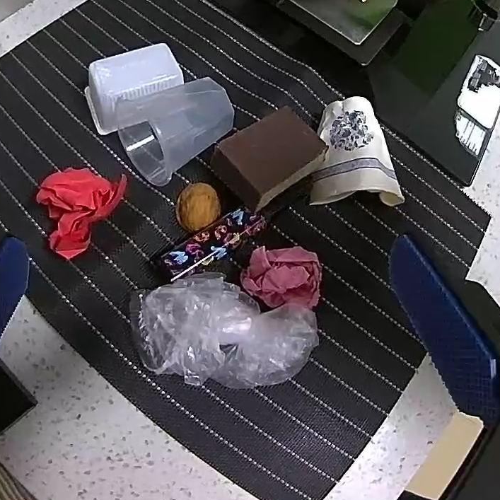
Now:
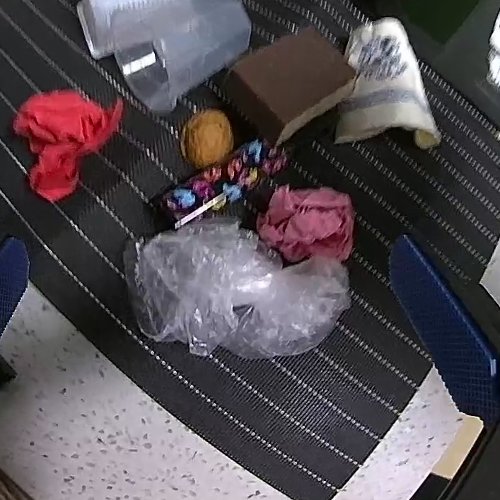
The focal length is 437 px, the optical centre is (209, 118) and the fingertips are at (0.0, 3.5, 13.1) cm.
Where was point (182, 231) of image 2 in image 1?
[177, 284]
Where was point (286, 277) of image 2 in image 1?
[264, 321]
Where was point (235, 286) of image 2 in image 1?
[221, 328]
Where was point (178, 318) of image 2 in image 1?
[175, 355]
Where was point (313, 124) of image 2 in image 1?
[288, 192]
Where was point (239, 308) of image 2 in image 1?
[225, 347]
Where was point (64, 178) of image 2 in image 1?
[79, 240]
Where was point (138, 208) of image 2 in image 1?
[141, 265]
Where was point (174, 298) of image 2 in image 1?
[171, 339]
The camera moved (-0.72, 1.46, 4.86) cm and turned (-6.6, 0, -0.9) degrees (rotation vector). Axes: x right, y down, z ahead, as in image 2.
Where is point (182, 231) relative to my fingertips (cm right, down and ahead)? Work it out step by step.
Same point in image 1: (177, 284)
Lens distortion: small
Without the rotation = (177, 284) rotated by (6.6, 0, 0.9) degrees = (176, 228)
Disparity in x = 176 − 182 = -6 px, too small to triangulate
Depth by eye ≈ 21.3 cm
Right of the camera ≈ -1.3 cm
Down from the camera ≈ 5.7 cm
Offset = (right, down, depth) − fingertips = (-1.3, 5.7, 21.3) − (0.0, 3.5, 13.1) = (-1.3, 2.2, 8.2) cm
Between the fingers? no
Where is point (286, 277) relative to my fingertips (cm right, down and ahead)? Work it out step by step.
Same point in image 1: (264, 321)
Lens distortion: large, but it has little effect on this depth
Without the rotation = (264, 321) rotated by (6.6, 0, 0.9) degrees = (259, 263)
Disparity in x = 259 − 286 = -27 px
Pixels from centre = 259 − 209 = 50 px
Depth = (focal length × move right − pixels from centre × move ahead) / disparity = (437 × (-0.72) − 50 × 4.86) / (-27) = (-314.64 − 243) / (-27) = -557.64 / (-27) = 20.7 cm
Right of the camera ≈ 3.9 cm
Down from the camera ≈ 8.0 cm
Offset = (right, down, depth) − fingertips = (3.9, 8.0, 20.7) − (0.0, 3.5, 13.1) = (3.9, 4.5, 7.6) cm
Between the fingers? no
